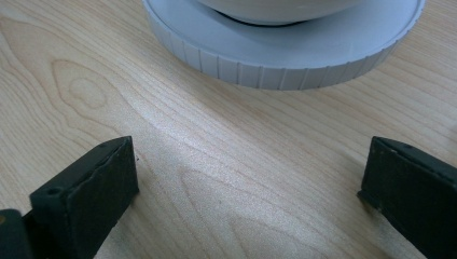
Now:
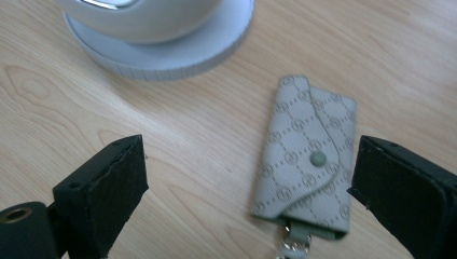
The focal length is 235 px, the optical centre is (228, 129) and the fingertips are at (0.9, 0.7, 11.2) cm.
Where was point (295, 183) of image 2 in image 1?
out of view
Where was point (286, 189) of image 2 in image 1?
out of view
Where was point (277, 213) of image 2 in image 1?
out of view
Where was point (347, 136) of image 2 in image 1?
out of view
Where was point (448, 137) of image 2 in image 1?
out of view
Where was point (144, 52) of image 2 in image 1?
[251, 39]
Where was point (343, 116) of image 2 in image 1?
out of view
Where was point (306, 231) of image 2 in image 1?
out of view
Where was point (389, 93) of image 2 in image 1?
out of view
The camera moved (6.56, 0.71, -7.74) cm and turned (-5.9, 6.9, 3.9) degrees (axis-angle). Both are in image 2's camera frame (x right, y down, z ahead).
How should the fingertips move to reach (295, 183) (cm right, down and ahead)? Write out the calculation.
Match in image 1: out of view, so can't triangulate
Estimated depth ≈ 14.4 cm
Right of the camera = (x − centre x) × depth ÷ focal length = (295 − 228) × 14.4 ÷ 235 = 4.1 cm
Down from the camera = (y − centre y) × depth ÷ focal length = (183 − 129) × 14.4 ÷ 235 = 3.3 cm
From the fingertips = (right, down, depth) − fingertips = (4.1, 3.3, 14.4) − (0.9, 0.7, 11.2) = (3.2, 2.6, 3.2) cm
If I closed now, would that point be between the fingertips? no
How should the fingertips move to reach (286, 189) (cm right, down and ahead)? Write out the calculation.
Match in image 1: out of view, so can't triangulate
Estimated depth ≈ 14.3 cm
Right of the camera = (x − centre x) × depth ÷ focal length = (286 − 228) × 14.3 ÷ 235 = 3.5 cm
Down from the camera = (y − centre y) × depth ÷ focal length = (189 − 129) × 14.3 ÷ 235 = 3.7 cm
From the fingertips = (right, down, depth) − fingertips = (3.5, 3.7, 14.3) − (0.9, 0.7, 11.2) = (2.6, 3.0, 3.1) cm
If I closed now, would that point be between the fingertips? no
